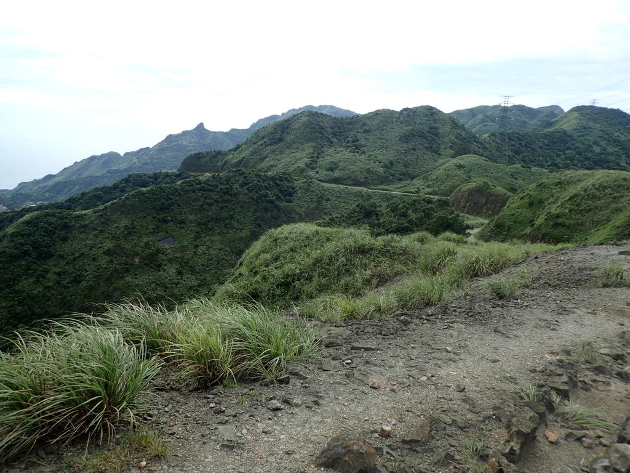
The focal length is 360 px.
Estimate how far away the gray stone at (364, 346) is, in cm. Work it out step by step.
Edge pixels: (350, 346), (378, 348)
Actual size ≈ 31.1 cm
Size in the image = √((378 − 350)² + (348 − 346)²) = 28 px
Depth = focal length × actual size ÷ size in the image = 360 × 31.1 ÷ 28 = 399.9 cm
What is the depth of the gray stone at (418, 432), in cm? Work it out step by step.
Edge pixels: (405, 443), (430, 419)
Actual size ≈ 25.3 cm
Size in the image = √((430 − 405)² + (443 − 419)²) = 35 px
Depth = focal length × actual size ÷ size in the image = 360 × 25.3 ÷ 35 = 260.2 cm
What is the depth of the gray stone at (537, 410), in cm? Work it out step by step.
Edge pixels: (526, 401), (547, 424)
Actual size ≈ 23.8 cm
Size in the image = √((547 − 526)² + (424 − 401)²) = 31 px
Depth = focal length × actual size ÷ size in the image = 360 × 23.8 ÷ 31 = 276.4 cm
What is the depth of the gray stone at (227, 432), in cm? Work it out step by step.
Edge pixels: (216, 431), (236, 431)
Actual size ≈ 13.7 cm
Size in the image = 236 − 216 = 20 px
Depth = focal length × actual size ÷ size in the image = 360 × 13.7 ÷ 20 = 246.6 cm
